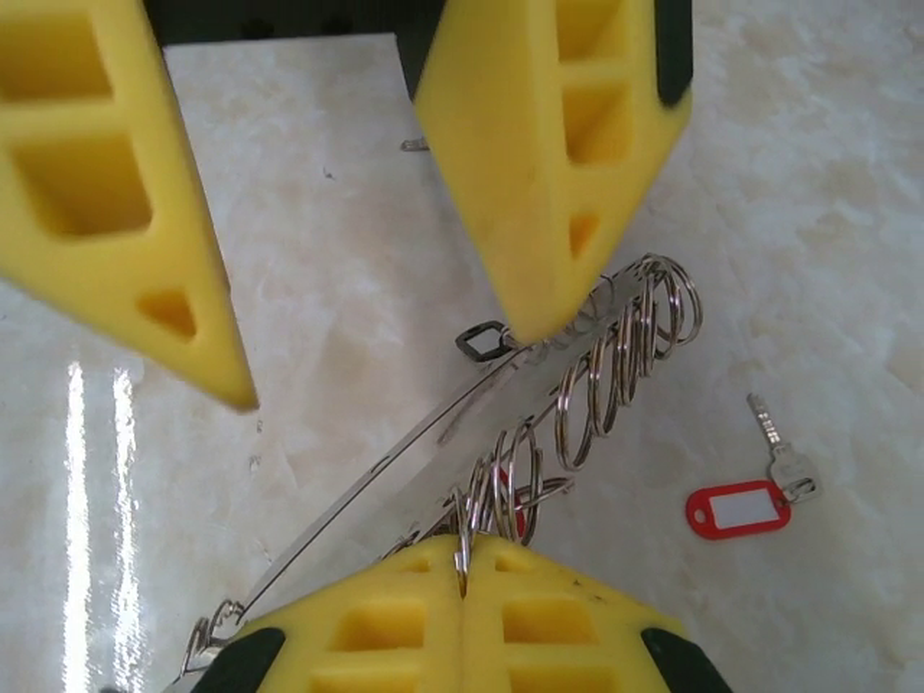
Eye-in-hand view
Question: Measure the width of the red tag at <745, 508> from the image.
Answer: 0.022 metres

Question: Estimate the distance from the camera to the key at <790, 469>.
Answer: 0.262 metres

